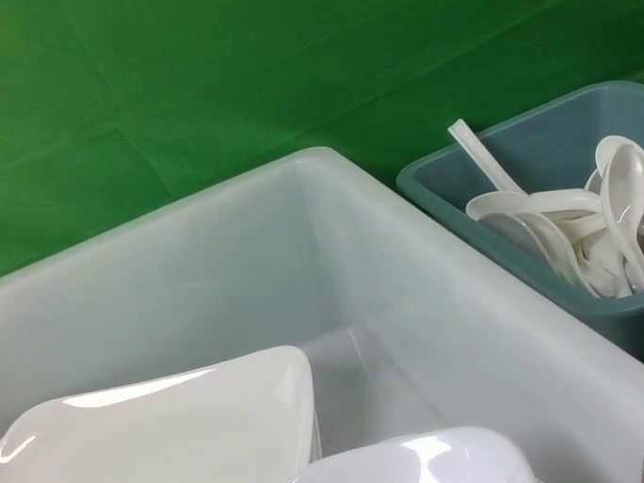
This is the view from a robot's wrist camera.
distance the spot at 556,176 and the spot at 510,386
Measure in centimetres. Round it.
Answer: 37 centimetres
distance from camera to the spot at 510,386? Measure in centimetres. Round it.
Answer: 42 centimetres
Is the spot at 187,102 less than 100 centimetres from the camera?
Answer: yes
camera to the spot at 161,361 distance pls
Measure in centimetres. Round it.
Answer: 66 centimetres
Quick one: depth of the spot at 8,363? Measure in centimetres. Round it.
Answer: 63 centimetres
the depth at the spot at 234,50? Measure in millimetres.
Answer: 640 millimetres
